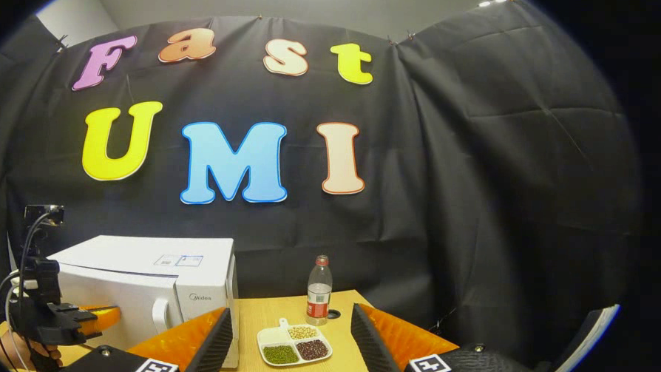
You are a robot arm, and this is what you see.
Tell which is farther away: the surface at <265, 317> or the surface at <476, 204>. Reply in plain English. I think the surface at <476, 204>.
For the log: distance between the surface at <223, 83> and the surface at <126, 306>, in millimetres? A rough figure will do. Reply in plain English. Roughly 789 mm.
From where this photo was taken, how far away is the surface at <215, 101>, in millimetres? A rough figure will do. Reply in plain English. 679 mm from the camera.
Give me the direct distance from the surface at <270, 126> to the surface at <476, 204>. Give it in millimetres. A rough figure will do. Reply in plain English. Around 729 mm.
Taking depth into account, what's the distance between the surface at <215, 101> and the surface at <265, 317>, in millimetres? A rough figure will do. Reply in plain English. 775 mm
Looking at this photo, what's the depth of the surface at <223, 83>, in millimetres? A rough figure will do. Reply in plain English. 695 mm, roughly.
I want to know how far the surface at <144, 295> is from the camera. Give it in millimetres. A rough figure will do. Reply in plain English. It's 234 mm away.
Estimate the camera's range to the surface at <270, 126>. Give it in millimetres. A rough figure will do. Reply in plain English. 744 mm from the camera.
